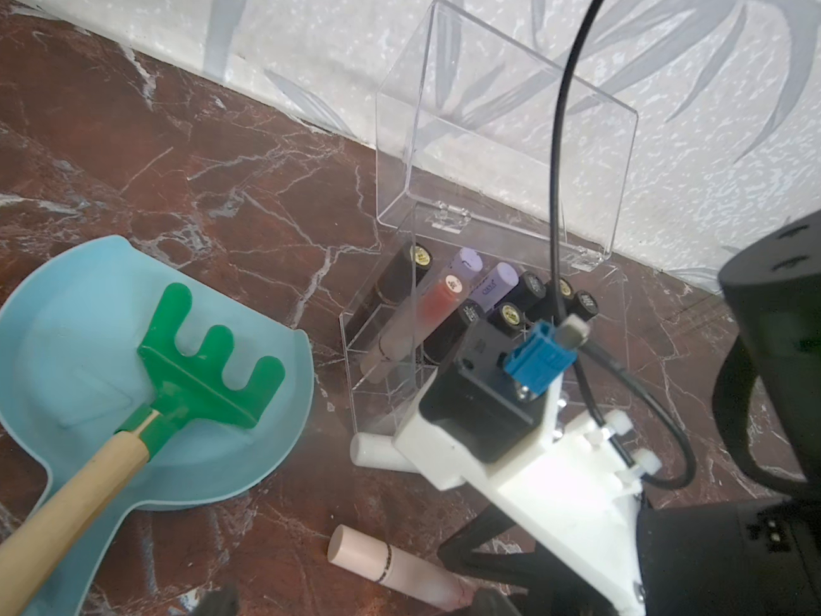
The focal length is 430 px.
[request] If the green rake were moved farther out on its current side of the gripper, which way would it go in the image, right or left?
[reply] Left
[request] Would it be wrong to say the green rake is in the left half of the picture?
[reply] No
